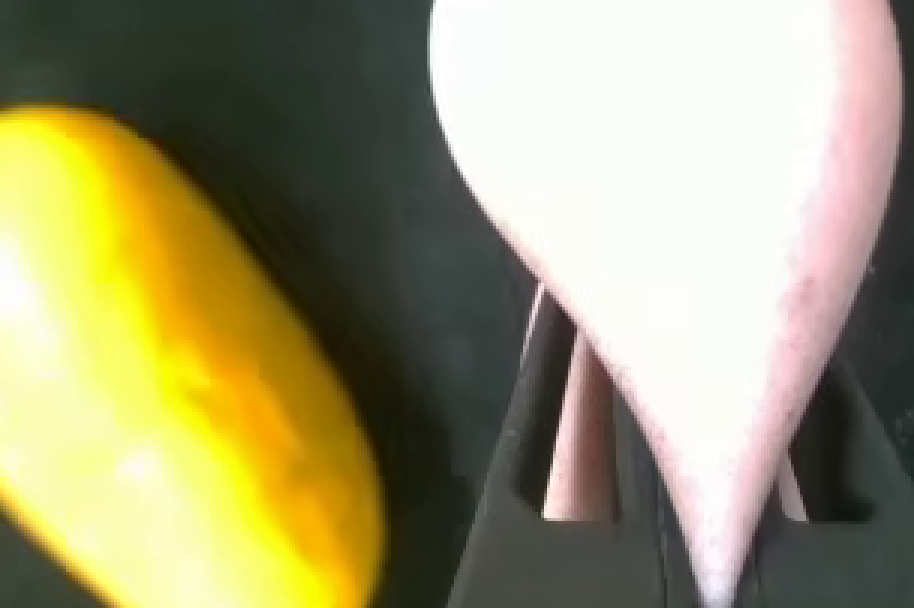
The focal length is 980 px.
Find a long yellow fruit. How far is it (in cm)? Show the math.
Pixel: (130, 398)
Edge pixels: (1, 504), (278, 293)
Span in the image = √((278 − 1)² + (504 − 293)²) = 348 px
Actual span ≈ 6.1 cm
Distance from the camera = focal length × actual span / span in the image = 980 × 6.1 / 348 = 17.2 cm
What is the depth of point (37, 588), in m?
0.229
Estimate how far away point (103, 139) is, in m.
0.168
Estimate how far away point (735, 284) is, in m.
0.080
